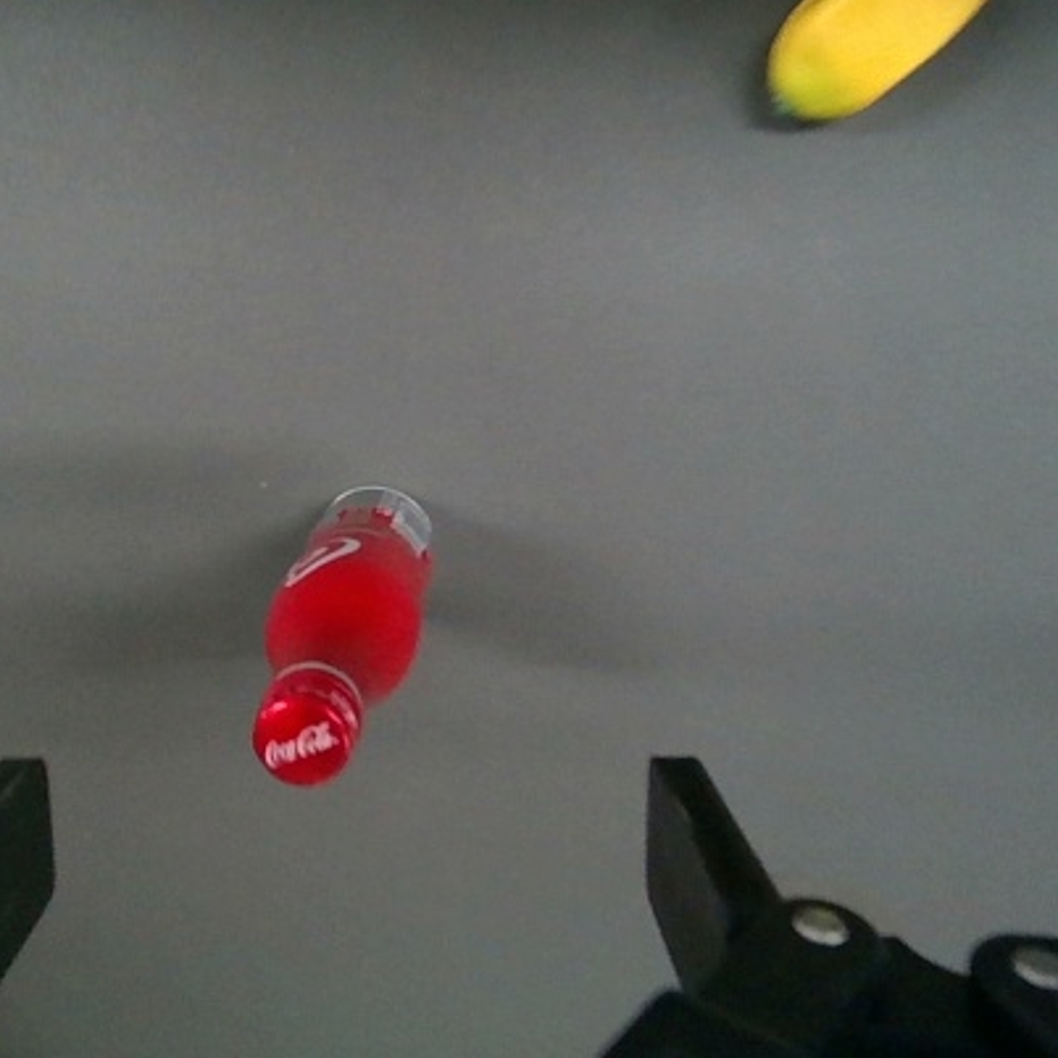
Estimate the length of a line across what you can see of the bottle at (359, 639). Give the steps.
Physical size ≈ 4.9 cm
Edges: (266, 623), (416, 649)
Size in pixels = √((416 - 266)² + (649 - 623)²) = 152 px
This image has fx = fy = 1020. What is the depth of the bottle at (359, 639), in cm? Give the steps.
Distance = focal length · physical size / size in pixels = 1020 · 4.9 / 152 = 32.9 cm
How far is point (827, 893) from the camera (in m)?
0.46
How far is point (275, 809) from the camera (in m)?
0.47
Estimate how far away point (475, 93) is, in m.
0.41
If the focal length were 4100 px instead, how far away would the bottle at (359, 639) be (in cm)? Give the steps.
Distance = focal length · physical size / size in pixels = 4100 · 4.9 / 152 = 132.2 cm
